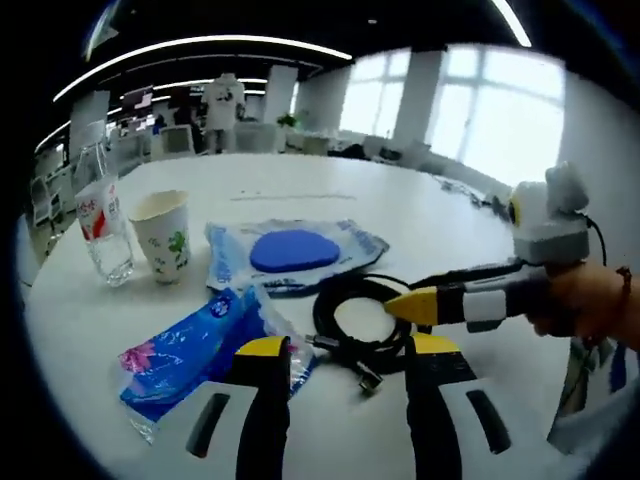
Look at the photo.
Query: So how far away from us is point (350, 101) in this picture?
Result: 3.64 m
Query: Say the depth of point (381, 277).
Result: 0.23 m
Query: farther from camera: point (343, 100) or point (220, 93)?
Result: Point (343, 100)
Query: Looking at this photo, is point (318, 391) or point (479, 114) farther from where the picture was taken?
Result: Point (479, 114)
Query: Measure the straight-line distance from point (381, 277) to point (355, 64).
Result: 4.94 m
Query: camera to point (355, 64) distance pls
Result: 3.26 m
